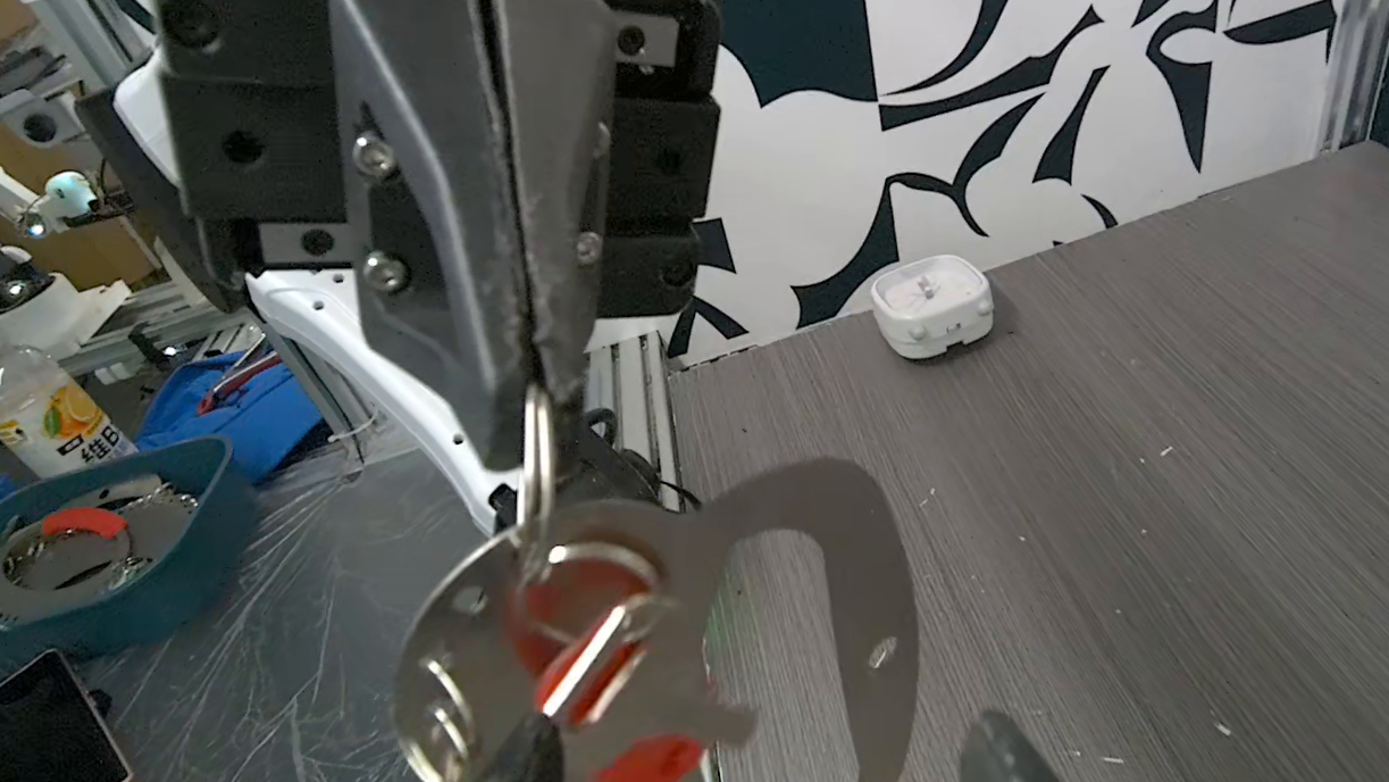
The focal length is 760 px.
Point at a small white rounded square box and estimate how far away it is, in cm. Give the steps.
Location: (933, 296)
Opposite edges: (876, 321), (991, 291)
Size in the image = sqrt((991 - 876)^2 + (321 - 291)^2) = 119 px
True size ≈ 9.5 cm
Depth = focal length * true size / size in the image = 760 * 9.5 / 119 = 60.7 cm
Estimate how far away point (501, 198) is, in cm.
10.5
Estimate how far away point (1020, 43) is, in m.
0.689
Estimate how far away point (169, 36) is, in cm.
12.1
